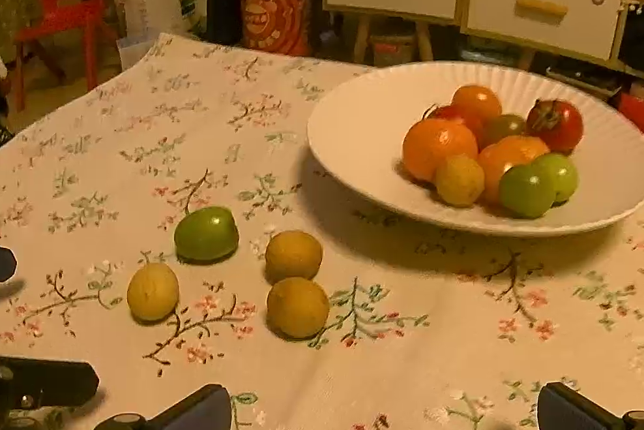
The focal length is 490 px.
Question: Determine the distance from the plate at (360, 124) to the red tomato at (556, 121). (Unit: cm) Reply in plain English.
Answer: Somewhere around 12.4 cm.

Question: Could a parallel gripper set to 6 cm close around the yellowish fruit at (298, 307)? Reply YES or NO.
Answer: YES.

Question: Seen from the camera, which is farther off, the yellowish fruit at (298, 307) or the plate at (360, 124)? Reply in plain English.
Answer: I think the plate.

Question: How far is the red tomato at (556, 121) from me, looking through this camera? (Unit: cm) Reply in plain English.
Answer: 27.4 cm.

